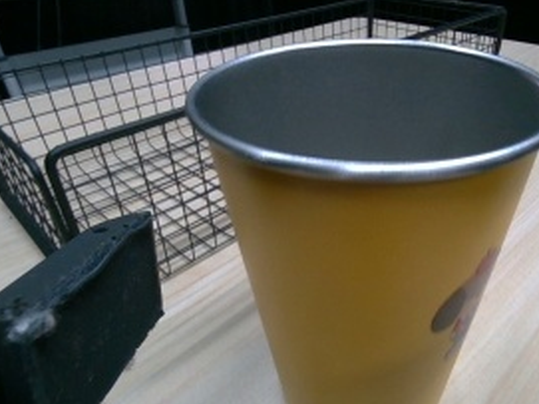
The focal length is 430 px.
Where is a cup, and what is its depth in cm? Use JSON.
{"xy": [378, 136], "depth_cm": 14.5}
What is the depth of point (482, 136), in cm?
12.2
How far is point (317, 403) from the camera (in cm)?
12.8
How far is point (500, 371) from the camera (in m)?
0.165
